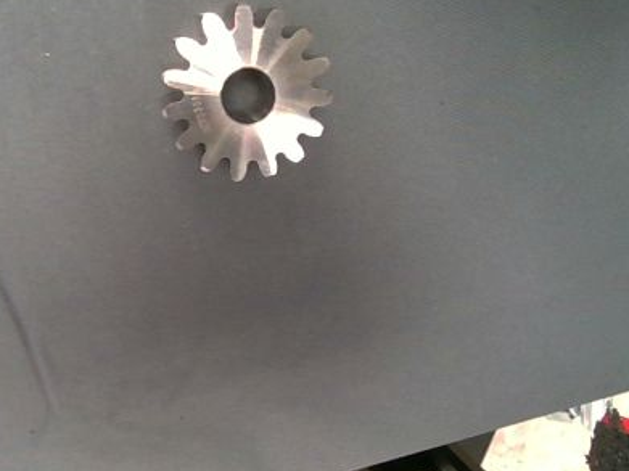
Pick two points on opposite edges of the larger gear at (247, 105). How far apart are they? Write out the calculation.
True size: about 4.6 cm
Edges: (243, 5), (250, 162)
Size in the image = sqrt((250 - 243)^2 + (162 - 5)^2) = 157 px
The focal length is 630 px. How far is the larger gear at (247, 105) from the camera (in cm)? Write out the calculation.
Distance from the camera = focal length * true size / size in the image = 630 * 4.6 / 157 = 18.5 cm
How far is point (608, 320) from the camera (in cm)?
27.5
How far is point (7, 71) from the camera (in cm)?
20.8
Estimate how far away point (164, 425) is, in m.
0.268
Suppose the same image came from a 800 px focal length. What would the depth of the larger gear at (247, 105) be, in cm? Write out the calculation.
Distance from the camera = focal length * true size / size in the image = 800 * 4.6 / 157 = 23.4 cm
